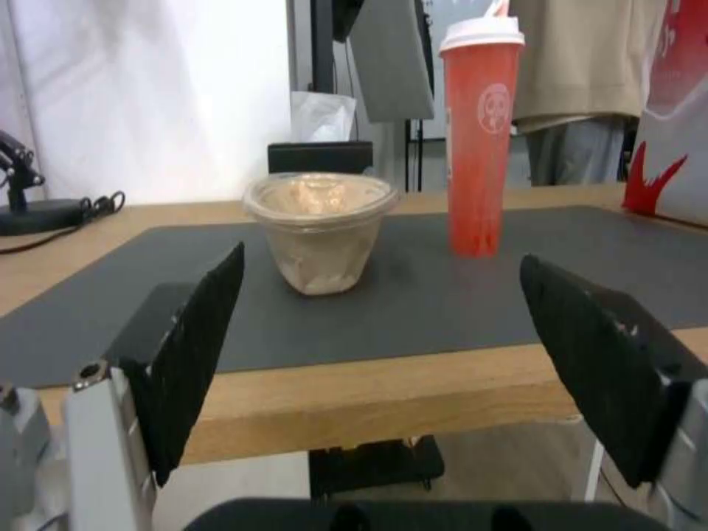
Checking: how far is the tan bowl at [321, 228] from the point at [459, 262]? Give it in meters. Roughly 0.193 m
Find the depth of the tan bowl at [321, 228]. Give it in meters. Roughly 0.266 m
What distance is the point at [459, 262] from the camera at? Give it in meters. Roughly 0.395 m
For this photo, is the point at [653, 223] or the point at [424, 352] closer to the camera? The point at [424, 352]
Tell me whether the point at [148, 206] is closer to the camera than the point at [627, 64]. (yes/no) Yes
